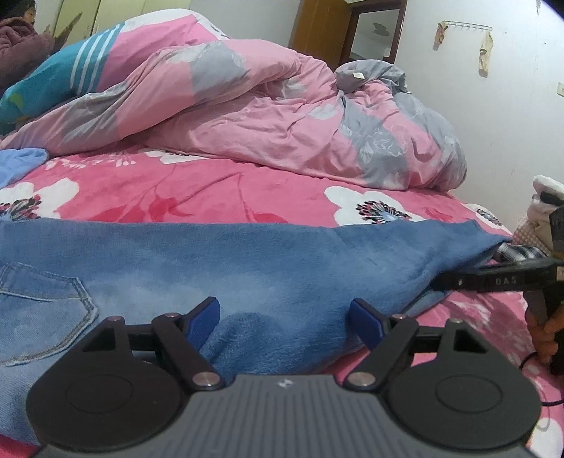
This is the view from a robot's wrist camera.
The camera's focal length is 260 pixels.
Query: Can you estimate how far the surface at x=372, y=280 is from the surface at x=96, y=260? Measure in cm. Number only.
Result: 24.5
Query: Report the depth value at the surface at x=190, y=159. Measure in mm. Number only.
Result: 471
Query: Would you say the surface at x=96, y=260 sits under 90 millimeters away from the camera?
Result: no
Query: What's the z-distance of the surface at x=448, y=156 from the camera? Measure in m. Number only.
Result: 0.656
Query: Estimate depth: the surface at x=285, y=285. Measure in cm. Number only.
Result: 21.3
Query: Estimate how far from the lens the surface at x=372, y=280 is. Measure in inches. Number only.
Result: 9.3
